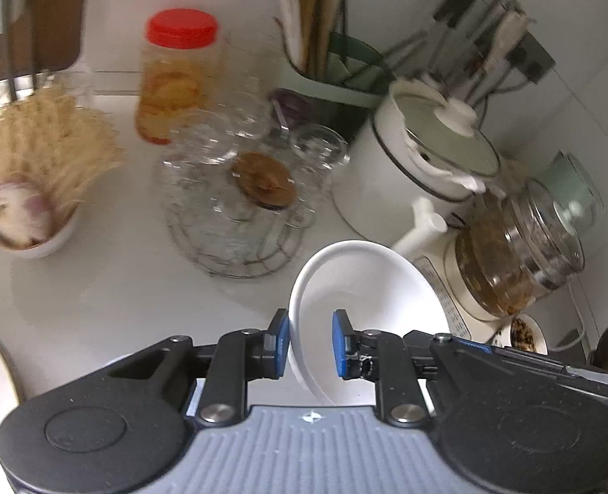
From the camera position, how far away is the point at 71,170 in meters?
0.23

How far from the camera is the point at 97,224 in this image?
0.31 m

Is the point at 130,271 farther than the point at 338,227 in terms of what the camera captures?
No

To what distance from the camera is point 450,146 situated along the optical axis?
1.076 ft

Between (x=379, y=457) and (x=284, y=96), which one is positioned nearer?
(x=379, y=457)

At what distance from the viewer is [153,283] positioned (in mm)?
311

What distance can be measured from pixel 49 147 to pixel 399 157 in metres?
0.37

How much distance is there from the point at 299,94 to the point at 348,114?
0.11 metres

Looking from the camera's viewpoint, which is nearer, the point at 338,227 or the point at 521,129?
the point at 338,227

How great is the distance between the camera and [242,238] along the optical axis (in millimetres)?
290

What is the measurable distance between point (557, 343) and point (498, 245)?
17.11 inches

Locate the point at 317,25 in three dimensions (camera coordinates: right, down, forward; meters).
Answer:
(0.015, -0.265, 0.323)

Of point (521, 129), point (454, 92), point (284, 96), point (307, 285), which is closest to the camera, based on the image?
point (307, 285)

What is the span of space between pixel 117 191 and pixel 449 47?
521mm

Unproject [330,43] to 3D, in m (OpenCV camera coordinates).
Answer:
(0.034, -0.274, 0.376)

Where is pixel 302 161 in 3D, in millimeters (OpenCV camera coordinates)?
(-2, -83, 310)

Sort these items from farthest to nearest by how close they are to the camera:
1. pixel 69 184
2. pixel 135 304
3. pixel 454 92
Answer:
pixel 454 92 > pixel 135 304 > pixel 69 184

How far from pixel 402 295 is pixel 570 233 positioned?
298 millimetres

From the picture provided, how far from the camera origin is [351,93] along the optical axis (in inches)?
15.68

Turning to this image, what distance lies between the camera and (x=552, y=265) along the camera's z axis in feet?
1.00

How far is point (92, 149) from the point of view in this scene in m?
0.25

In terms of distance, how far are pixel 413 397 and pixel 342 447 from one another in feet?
0.08

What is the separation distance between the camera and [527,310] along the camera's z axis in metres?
0.55
